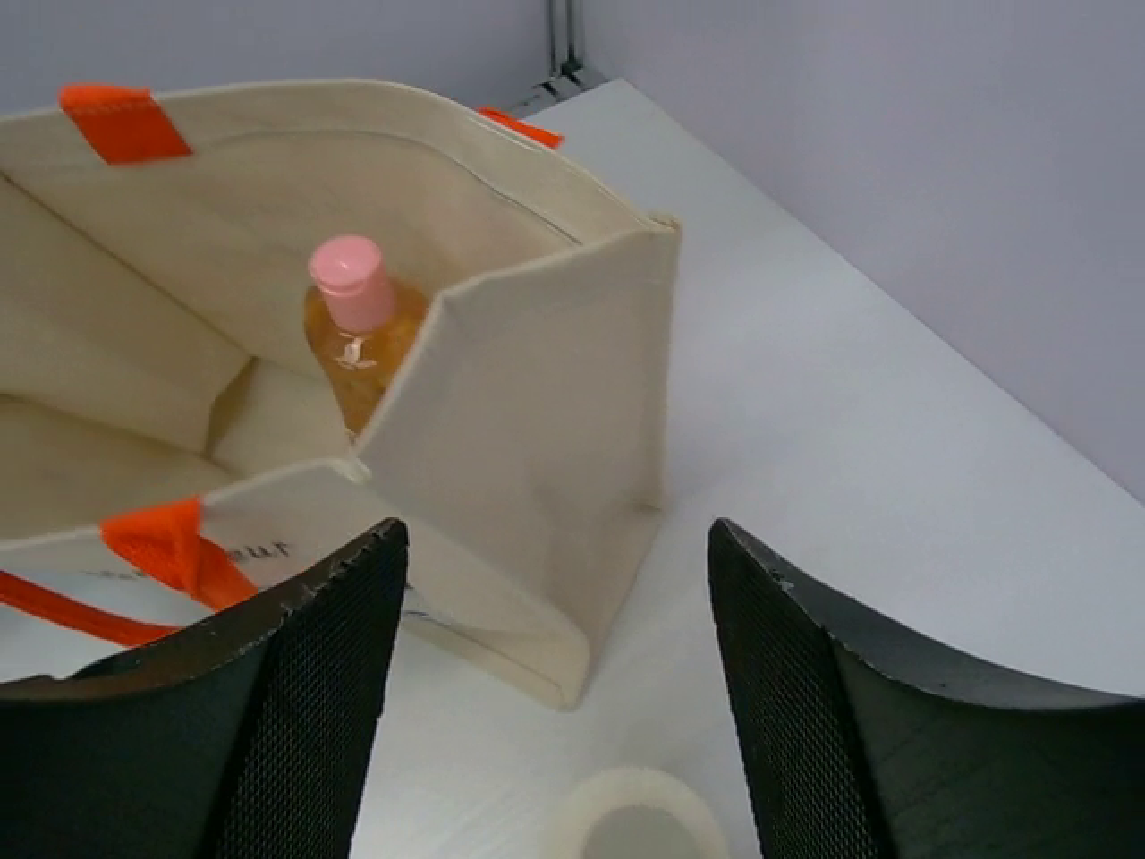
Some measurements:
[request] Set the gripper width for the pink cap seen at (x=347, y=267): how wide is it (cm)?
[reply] 2.8 cm
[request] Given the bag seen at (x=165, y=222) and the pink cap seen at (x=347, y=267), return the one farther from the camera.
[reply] the bag
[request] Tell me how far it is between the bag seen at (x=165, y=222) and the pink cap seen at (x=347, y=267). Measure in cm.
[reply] 13.1 cm
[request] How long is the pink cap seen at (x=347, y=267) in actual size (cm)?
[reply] 4.1 cm
